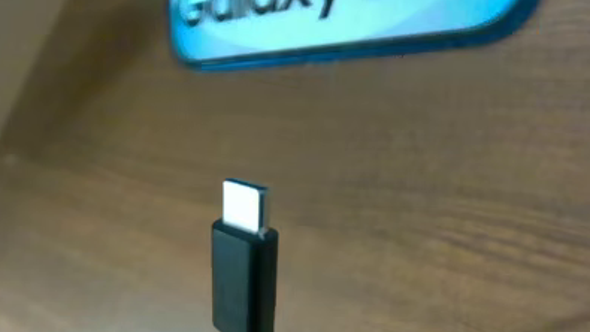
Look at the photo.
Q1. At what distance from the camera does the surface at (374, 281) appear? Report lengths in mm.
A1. 360

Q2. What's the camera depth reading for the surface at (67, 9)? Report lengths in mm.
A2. 865

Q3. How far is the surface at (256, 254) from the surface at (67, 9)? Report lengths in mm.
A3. 929

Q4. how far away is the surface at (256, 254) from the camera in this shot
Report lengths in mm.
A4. 85

